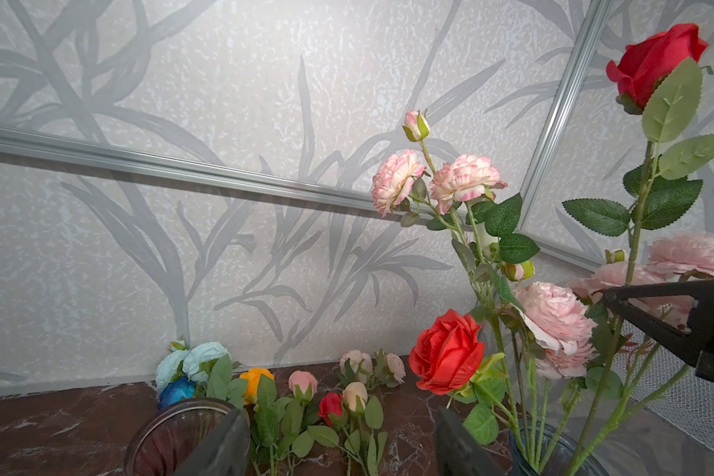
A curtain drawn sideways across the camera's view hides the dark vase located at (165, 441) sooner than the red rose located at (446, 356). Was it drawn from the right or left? left
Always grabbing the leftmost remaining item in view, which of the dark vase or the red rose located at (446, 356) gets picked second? the red rose
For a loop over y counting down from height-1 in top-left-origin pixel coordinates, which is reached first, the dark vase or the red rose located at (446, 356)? the dark vase
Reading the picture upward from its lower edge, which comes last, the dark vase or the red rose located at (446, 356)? the red rose
